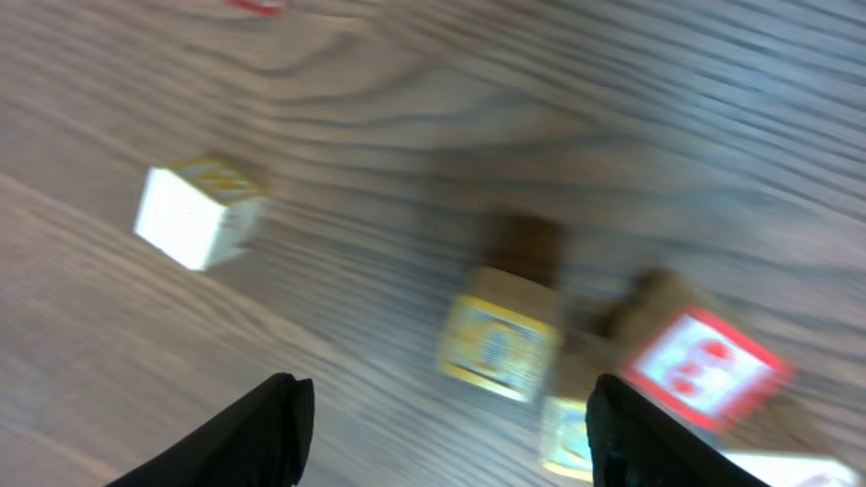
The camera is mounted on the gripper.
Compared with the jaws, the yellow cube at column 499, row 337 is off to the right.
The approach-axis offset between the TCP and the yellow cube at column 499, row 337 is 41 millimeters.
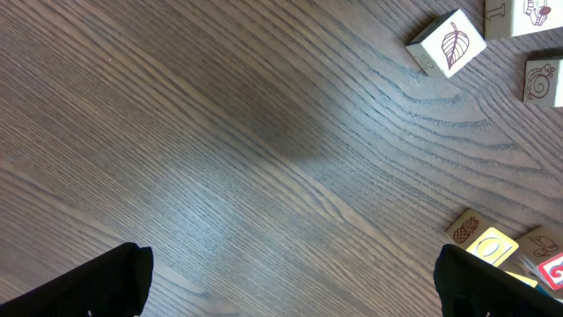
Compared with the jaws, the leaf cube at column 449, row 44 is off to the right.
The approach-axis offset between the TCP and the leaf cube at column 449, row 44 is 120 millimeters.
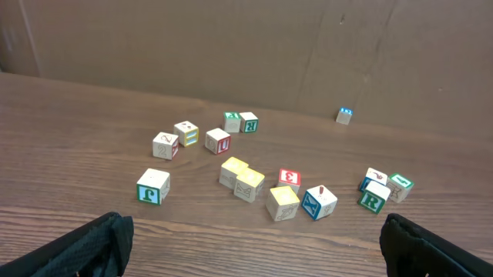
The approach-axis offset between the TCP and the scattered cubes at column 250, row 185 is 196 millimeters.
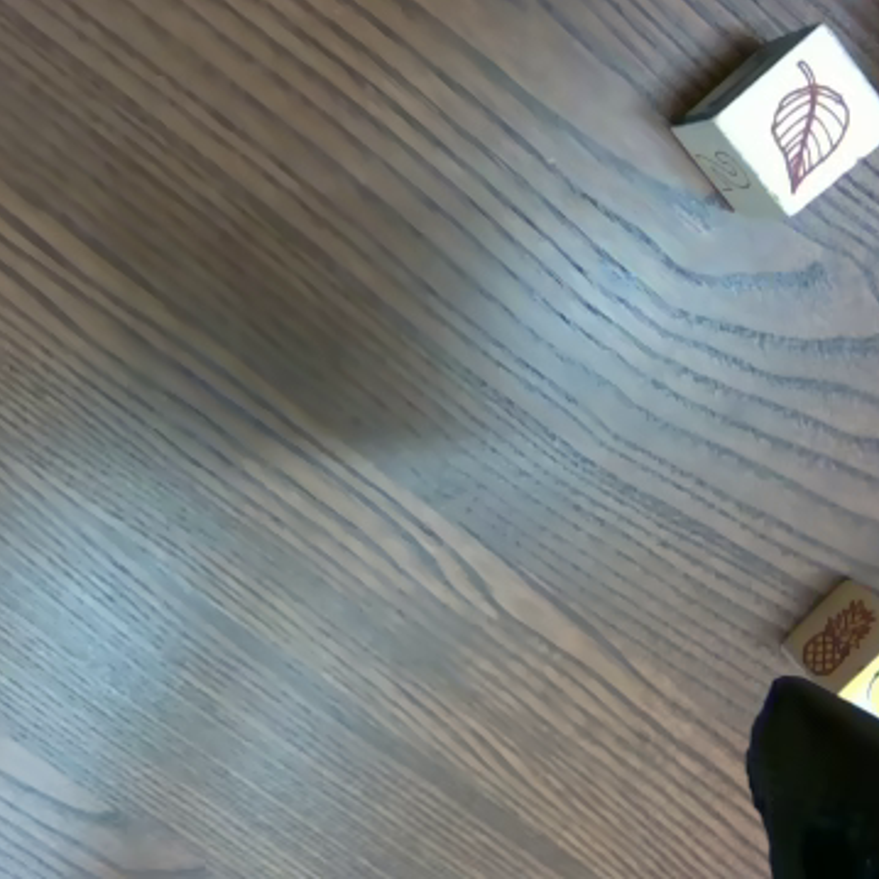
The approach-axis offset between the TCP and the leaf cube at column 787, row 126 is 120 millimeters.
